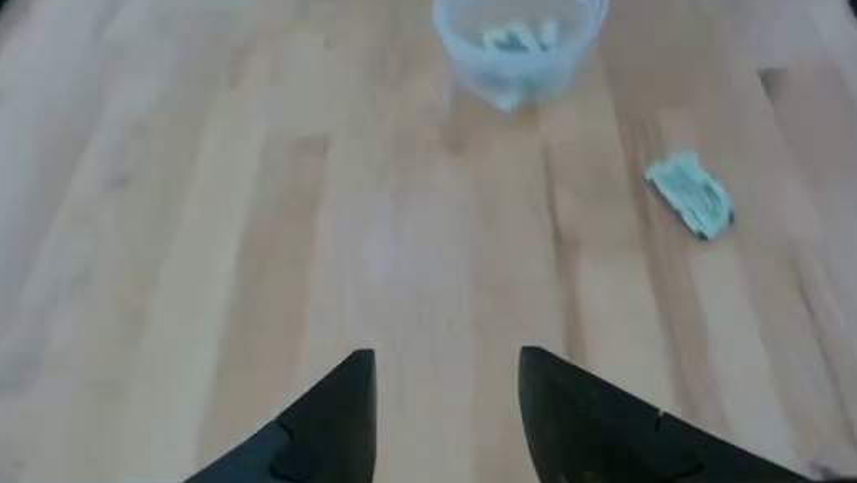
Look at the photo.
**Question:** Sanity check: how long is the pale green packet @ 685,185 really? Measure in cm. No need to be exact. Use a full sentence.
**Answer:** From one end to the other, the pale green packet @ 685,185 is roughly 5 centimetres.

